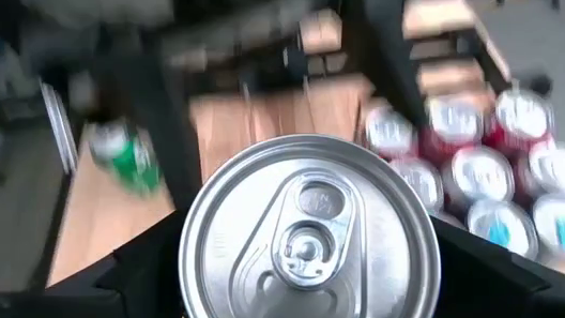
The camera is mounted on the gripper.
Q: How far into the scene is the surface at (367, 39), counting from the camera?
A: about 14.5 centimeters
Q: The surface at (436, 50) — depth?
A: about 63.9 centimeters
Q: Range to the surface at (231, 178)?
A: about 8.0 centimeters
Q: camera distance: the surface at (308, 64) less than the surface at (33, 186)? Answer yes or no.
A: yes
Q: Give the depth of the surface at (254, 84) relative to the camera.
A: about 62.4 centimeters
